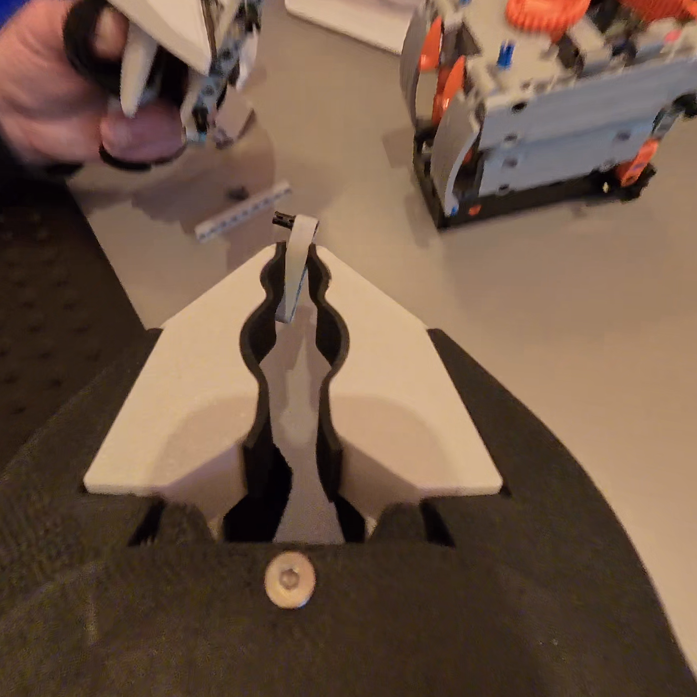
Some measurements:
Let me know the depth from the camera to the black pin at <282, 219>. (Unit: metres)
Looks like 0.149 m.
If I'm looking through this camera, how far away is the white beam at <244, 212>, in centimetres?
About 26.6 cm from the camera.
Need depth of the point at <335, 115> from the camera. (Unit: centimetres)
It's 29.2 cm away.
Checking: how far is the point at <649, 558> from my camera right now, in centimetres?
19.0 cm or so.
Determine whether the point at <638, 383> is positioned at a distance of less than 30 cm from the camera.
yes
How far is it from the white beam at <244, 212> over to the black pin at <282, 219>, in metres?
Looks like 0.134 m.
